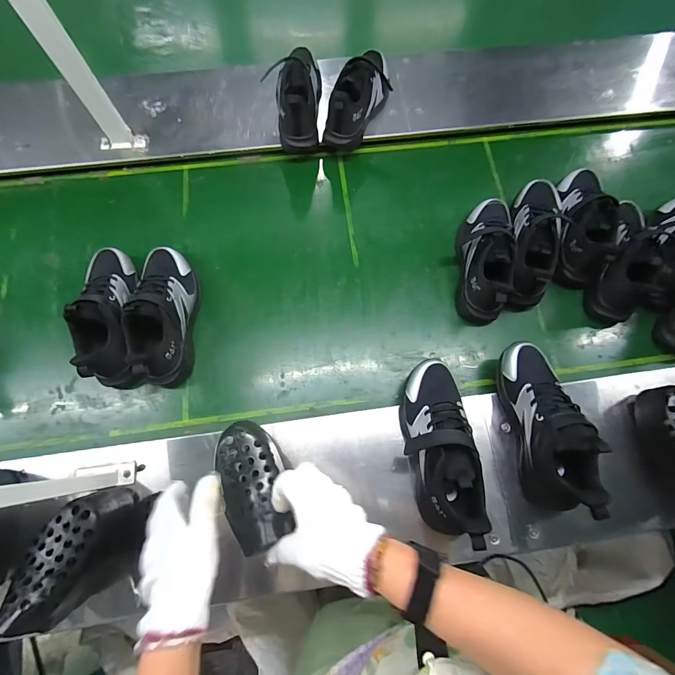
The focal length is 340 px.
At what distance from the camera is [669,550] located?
3.104ft

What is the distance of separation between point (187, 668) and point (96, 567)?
264 mm

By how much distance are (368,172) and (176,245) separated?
1.413 feet

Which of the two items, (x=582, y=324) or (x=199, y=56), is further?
(x=199, y=56)

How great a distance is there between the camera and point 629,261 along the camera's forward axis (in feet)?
1.93

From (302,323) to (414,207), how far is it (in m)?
0.35

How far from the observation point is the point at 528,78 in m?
0.79

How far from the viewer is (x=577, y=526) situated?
1.805 ft

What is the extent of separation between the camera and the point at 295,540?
0.35 meters

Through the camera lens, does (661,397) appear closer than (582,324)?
Yes

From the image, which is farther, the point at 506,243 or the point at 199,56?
the point at 199,56

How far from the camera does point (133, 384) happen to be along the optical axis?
591 millimetres

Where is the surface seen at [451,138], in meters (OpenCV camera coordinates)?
(0.255, -0.447, 0.760)

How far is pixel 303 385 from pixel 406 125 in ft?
1.95

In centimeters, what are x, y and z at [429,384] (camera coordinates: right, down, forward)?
(14.1, 7.3, 52.4)

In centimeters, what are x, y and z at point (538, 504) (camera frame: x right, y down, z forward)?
(30.0, 24.9, 50.6)

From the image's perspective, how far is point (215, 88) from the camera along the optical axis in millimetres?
762

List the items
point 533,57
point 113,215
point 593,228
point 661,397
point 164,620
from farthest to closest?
point 533,57 → point 113,215 → point 593,228 → point 661,397 → point 164,620

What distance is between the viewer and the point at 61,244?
0.66 metres

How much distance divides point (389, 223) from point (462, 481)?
1.646 feet

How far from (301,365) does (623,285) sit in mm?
585

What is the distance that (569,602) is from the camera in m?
0.93

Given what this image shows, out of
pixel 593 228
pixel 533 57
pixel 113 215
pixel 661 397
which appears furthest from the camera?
pixel 533 57
